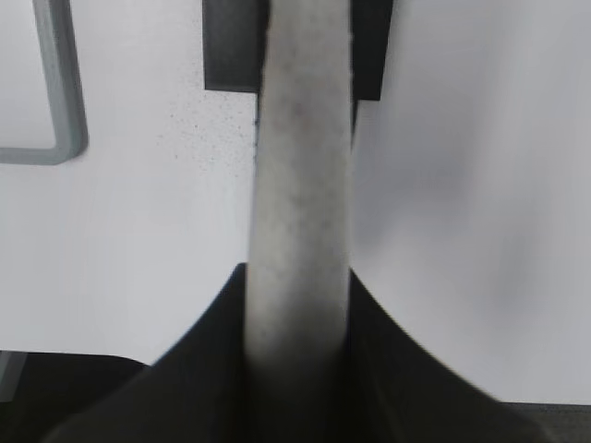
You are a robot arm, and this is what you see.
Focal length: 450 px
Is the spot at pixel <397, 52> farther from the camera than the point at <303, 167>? Yep.
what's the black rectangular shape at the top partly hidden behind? the long pale grey bar
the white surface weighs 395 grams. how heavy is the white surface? 395 grams
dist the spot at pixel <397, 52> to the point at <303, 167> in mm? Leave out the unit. 135
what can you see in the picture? a long pale grey bar, a black rectangular shape, a grey rounded corner shape, a white surface
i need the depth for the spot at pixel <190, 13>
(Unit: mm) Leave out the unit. 187
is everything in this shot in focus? no, the long pale thing up close in the middle is really blurry.
